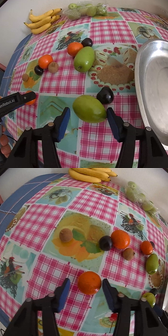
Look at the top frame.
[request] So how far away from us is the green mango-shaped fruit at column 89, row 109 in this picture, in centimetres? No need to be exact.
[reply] Depth: 10 centimetres.
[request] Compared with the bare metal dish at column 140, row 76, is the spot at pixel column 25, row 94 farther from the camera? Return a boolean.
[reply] true
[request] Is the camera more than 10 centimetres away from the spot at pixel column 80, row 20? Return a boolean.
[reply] true
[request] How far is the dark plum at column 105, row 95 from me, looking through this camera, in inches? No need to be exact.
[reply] About 4 inches.
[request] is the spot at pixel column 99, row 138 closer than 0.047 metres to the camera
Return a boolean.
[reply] false
